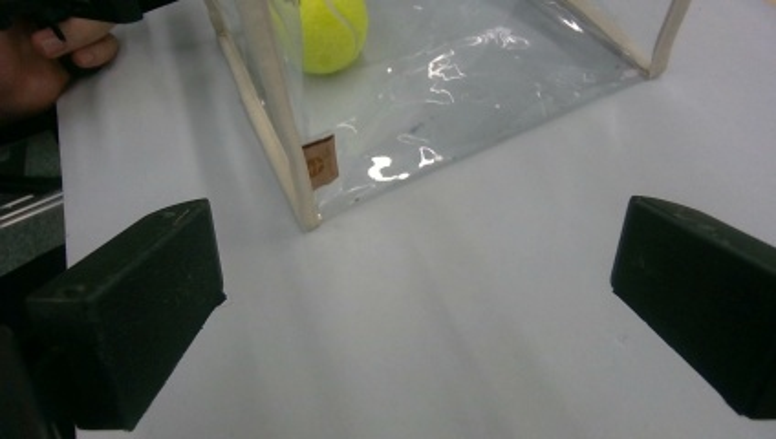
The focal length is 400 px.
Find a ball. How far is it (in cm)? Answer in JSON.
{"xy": [334, 32], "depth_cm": 25.8}
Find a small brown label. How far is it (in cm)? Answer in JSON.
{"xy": [321, 163], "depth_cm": 20.0}
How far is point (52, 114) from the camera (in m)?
0.318
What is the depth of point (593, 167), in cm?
23.2
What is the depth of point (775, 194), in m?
0.212
